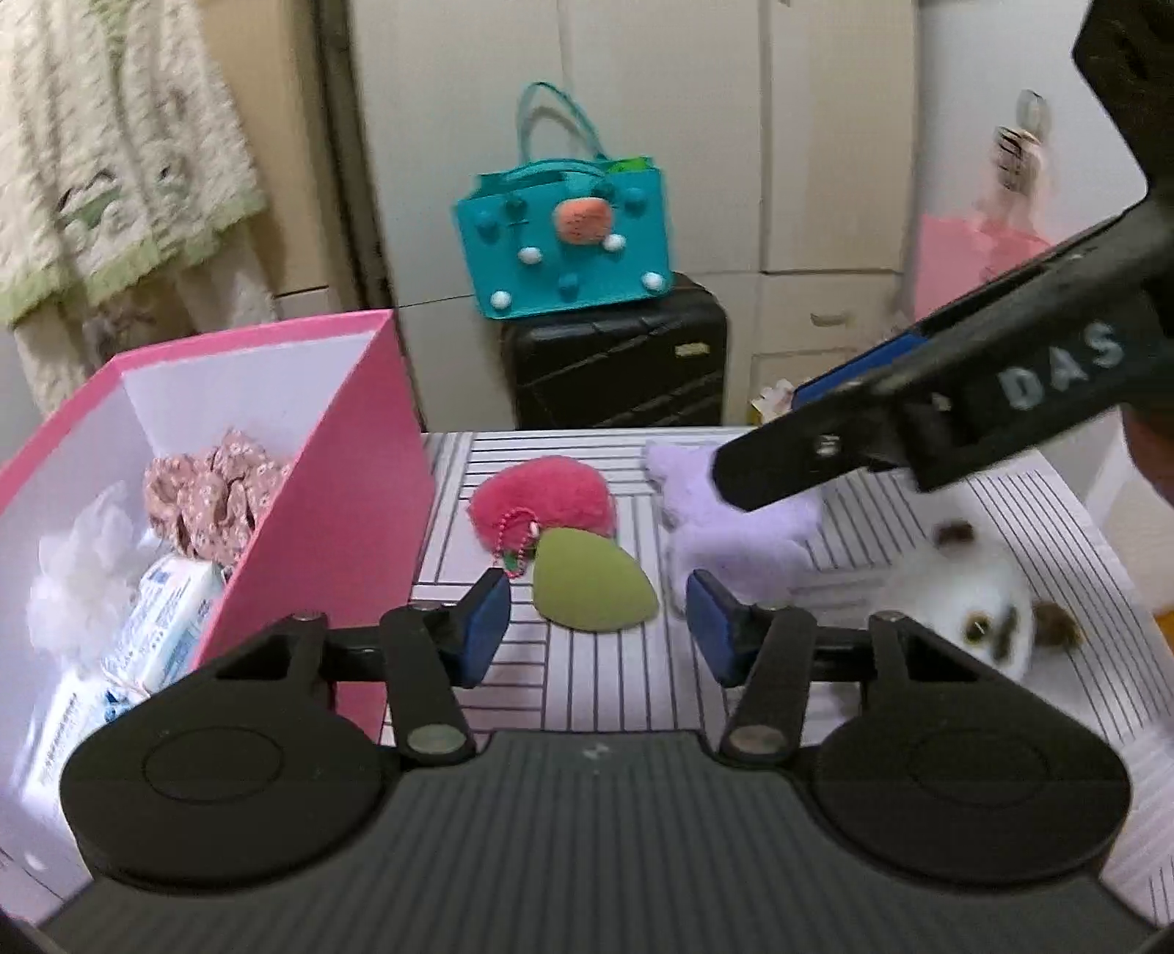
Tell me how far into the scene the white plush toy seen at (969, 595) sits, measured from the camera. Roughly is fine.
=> 0.14m
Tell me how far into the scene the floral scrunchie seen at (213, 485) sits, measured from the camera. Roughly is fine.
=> 0.23m
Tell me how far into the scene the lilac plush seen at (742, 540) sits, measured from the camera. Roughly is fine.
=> 0.22m
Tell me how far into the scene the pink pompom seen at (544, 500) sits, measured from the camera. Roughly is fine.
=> 0.24m
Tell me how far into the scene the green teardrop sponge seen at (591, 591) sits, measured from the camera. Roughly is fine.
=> 0.21m
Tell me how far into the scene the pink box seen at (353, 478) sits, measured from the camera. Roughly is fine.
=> 0.19m
